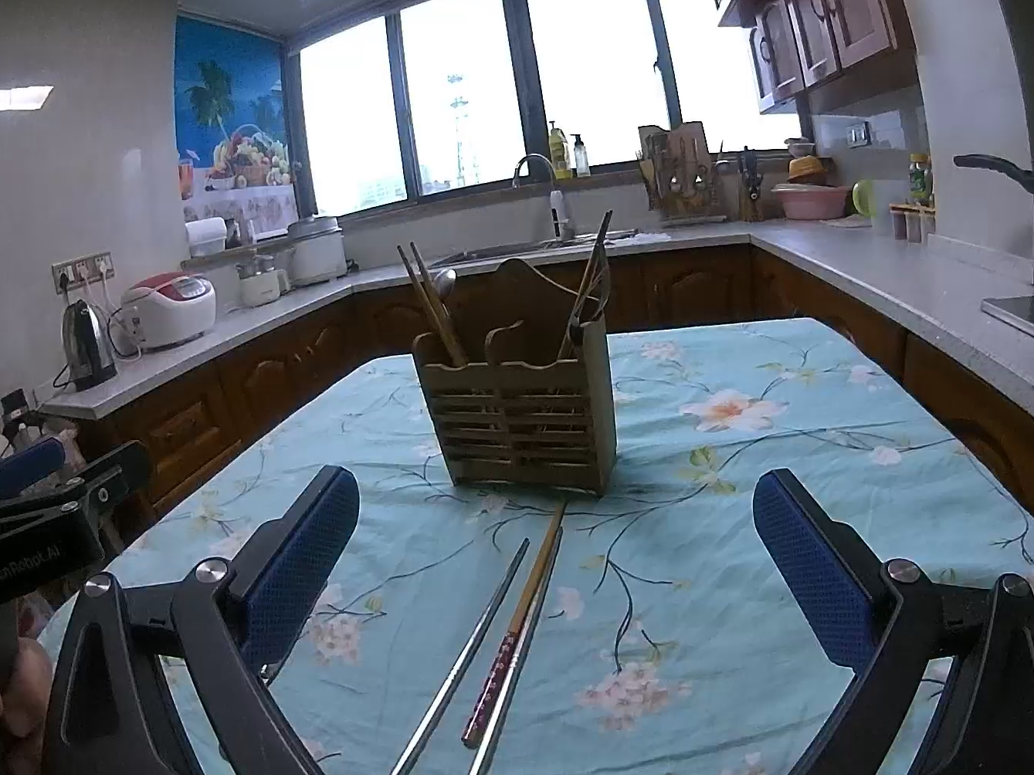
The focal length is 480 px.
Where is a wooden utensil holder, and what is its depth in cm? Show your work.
Location: (510, 421)
Edge pixels: (422, 389), (609, 372)
Apparent size = sqrt((609 - 422)**2 + (389 - 372)**2) = 188 px
Actual size ~ 15.7 cm
Distance from the camera = focal length * actual size / apparent size = 480 * 15.7 / 188 = 40.1 cm
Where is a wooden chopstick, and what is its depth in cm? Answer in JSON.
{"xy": [476, 723], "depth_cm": 17.7}
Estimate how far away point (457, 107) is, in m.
2.165
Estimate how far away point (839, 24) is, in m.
0.892
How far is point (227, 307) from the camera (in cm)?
159.0
